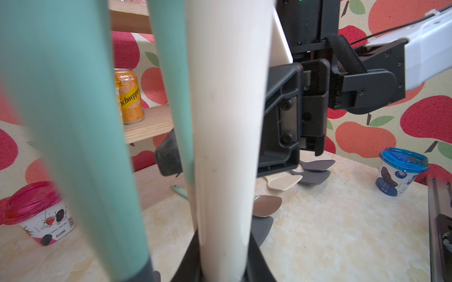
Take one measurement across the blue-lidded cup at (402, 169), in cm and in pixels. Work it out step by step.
Physical span: about 12.3 cm
Edge pixels: (400, 194), (405, 149)
Span in pixels = sqrt((405 - 400)^2 + (194 - 149)^2) = 45 px
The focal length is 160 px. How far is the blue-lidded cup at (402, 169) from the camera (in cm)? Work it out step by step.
Distance from the camera = focal length * physical span / span in pixels = 160 * 12.3 / 45 = 43.7 cm
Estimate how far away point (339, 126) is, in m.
0.686
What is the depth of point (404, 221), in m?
0.391
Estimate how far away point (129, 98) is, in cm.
35.4
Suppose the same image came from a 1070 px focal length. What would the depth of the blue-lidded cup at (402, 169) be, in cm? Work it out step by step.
Distance from the camera = focal length * physical span / span in pixels = 1070 * 12.3 / 45 = 292.5 cm
